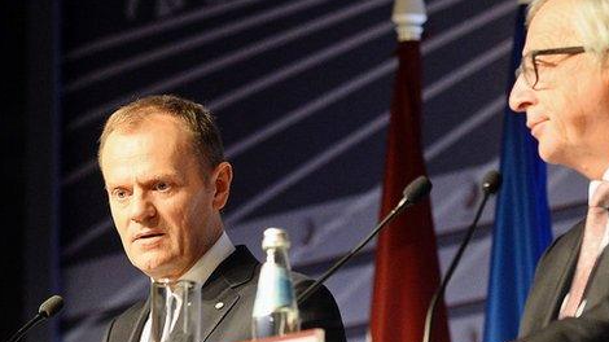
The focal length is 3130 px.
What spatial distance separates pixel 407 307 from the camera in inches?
435

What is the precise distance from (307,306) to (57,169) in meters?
6.13

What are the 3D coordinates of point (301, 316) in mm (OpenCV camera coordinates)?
(-7, 335, 7194)

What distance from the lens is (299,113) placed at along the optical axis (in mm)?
12634

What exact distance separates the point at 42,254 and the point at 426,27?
2.15 meters

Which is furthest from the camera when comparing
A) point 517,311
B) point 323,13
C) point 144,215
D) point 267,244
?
point 323,13

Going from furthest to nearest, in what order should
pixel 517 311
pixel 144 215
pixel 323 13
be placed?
1. pixel 323 13
2. pixel 517 311
3. pixel 144 215

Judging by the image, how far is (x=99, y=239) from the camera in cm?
1324

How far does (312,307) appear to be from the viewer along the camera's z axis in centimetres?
733

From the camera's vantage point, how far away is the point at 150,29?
13.5 meters

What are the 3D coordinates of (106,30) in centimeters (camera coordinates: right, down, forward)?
(-86, -61, 1358)

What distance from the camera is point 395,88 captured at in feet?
37.9

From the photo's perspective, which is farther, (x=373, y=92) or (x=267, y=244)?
(x=373, y=92)

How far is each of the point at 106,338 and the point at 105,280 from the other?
4714 millimetres

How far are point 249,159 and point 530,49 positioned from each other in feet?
20.3

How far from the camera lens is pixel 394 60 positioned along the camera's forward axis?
12157mm

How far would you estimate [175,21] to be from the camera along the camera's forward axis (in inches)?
526

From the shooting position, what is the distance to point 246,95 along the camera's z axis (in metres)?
12.9

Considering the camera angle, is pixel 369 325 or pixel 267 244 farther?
pixel 369 325

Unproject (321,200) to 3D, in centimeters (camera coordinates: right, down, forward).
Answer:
(7, 11, 1230)

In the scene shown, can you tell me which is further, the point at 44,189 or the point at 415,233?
the point at 44,189

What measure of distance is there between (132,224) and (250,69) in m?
5.08

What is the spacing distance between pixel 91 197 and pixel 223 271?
209 inches
